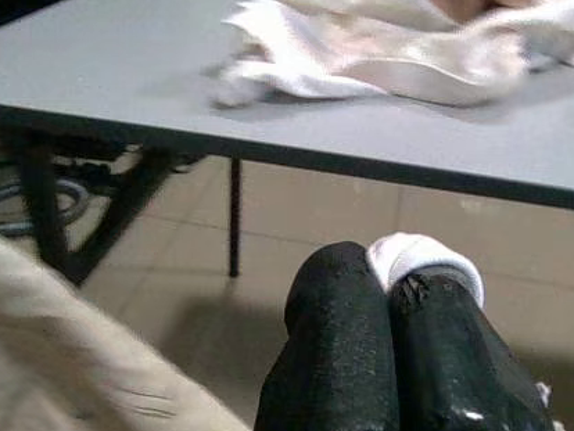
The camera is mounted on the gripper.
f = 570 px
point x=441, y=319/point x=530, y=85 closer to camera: point x=441, y=319
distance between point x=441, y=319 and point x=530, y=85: 0.484 meters
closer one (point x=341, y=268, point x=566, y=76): point x=341, y=268
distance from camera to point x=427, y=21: 0.487 meters
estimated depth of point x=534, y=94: 0.474 meters
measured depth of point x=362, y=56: 0.454 meters
